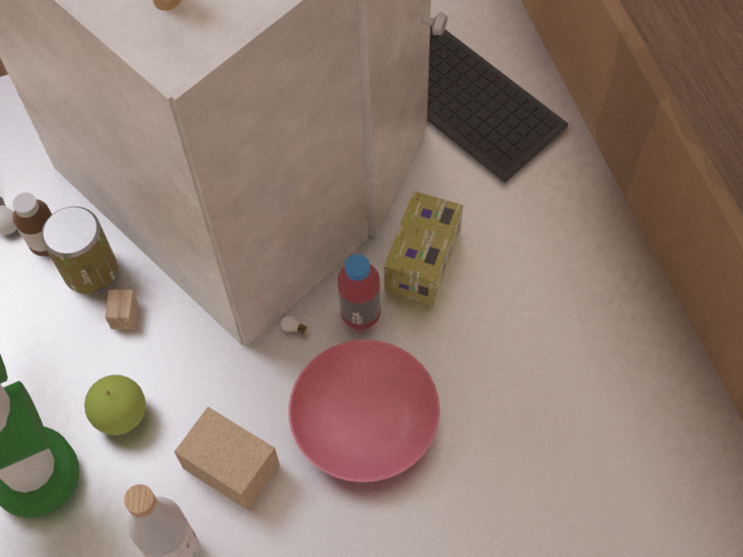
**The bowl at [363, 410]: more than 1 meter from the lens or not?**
Yep

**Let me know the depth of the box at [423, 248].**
Approx. 1.48 meters

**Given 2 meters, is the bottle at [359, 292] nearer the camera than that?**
Yep

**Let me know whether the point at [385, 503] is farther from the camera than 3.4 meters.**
Nope

